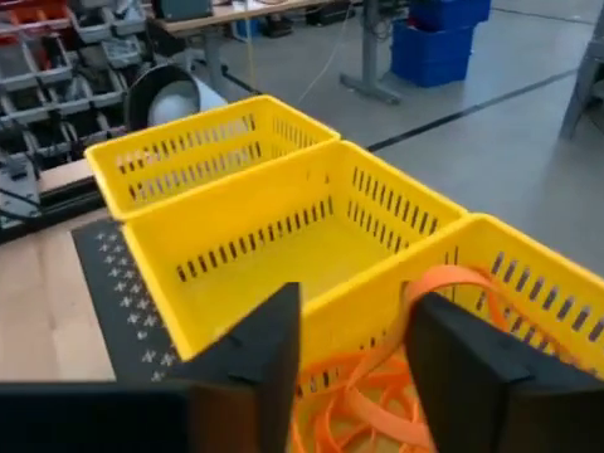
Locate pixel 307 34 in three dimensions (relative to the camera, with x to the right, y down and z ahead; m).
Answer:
(0.065, -2.142, 4.534)

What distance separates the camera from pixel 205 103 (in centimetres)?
51.0

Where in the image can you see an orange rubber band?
(452,273)

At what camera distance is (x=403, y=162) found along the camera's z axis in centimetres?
227.9

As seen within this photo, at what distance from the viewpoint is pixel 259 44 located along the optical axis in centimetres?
441.2

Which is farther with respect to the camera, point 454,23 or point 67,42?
point 454,23

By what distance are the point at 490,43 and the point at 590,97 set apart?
1862mm

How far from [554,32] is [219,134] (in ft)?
15.716

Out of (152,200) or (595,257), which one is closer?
(152,200)

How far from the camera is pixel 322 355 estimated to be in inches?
7.05

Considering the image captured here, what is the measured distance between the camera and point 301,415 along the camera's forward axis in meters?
0.179

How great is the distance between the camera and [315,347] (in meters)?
0.173

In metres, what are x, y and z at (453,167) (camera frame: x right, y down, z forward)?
(0.829, -0.319, 2.203)

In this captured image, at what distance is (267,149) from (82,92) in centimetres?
195.5

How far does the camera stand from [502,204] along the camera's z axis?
6.312 ft

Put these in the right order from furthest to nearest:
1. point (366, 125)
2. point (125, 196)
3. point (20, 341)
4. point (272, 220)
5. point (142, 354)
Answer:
point (366, 125) > point (20, 341) > point (125, 196) > point (272, 220) > point (142, 354)

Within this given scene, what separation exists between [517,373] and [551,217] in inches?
81.75

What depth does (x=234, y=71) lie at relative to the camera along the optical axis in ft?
12.118
